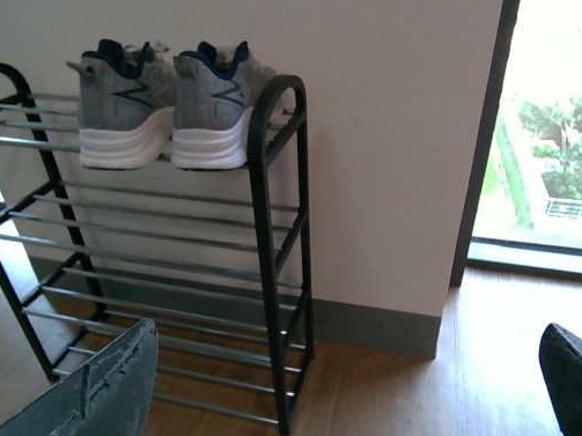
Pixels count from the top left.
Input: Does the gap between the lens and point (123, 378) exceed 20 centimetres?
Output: no
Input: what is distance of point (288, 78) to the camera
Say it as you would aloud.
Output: fifty centimetres
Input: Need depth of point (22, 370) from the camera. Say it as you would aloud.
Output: ninety-five centimetres
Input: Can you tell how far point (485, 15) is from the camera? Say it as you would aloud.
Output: fifty centimetres
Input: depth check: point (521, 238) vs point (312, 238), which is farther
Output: point (521, 238)
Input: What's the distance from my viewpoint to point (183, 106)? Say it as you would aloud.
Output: forty-eight centimetres
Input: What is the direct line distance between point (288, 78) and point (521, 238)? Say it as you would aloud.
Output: ninety centimetres
